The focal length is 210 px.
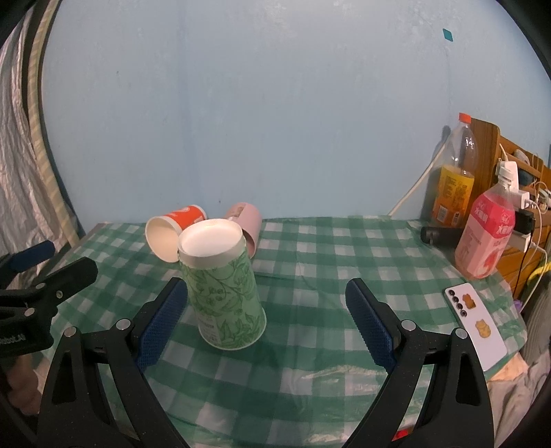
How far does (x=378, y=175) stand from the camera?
0.393 m

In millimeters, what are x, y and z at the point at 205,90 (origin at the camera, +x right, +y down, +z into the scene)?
(-116, -252, 333)

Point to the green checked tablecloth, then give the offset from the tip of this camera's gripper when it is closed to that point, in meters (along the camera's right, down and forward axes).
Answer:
(327, 262), offset (0.099, 0.027, 0.209)

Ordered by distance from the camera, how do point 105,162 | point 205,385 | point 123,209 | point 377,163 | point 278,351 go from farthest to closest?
point 123,209, point 105,162, point 377,163, point 278,351, point 205,385

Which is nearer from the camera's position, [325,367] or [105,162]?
[325,367]

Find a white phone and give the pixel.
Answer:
(477, 321)

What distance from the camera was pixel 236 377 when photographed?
7.15 inches

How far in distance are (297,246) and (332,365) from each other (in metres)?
0.226

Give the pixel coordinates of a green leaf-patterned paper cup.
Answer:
(224, 289)

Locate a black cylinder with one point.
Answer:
(439, 236)

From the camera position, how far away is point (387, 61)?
268 mm

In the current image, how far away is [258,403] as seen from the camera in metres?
0.156

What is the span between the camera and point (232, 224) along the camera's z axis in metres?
0.196

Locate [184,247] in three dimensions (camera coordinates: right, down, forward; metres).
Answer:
(-0.071, 0.020, 0.171)

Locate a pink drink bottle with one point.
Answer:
[486,238]

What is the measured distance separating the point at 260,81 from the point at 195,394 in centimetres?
46.9

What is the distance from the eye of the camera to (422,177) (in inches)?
14.79

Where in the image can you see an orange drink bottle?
(451, 186)

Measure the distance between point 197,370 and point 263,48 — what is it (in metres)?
0.494

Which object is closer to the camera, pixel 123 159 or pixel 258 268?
pixel 258 268

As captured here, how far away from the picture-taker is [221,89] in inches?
13.07

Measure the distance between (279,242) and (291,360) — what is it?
0.754 feet

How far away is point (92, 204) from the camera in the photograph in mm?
482
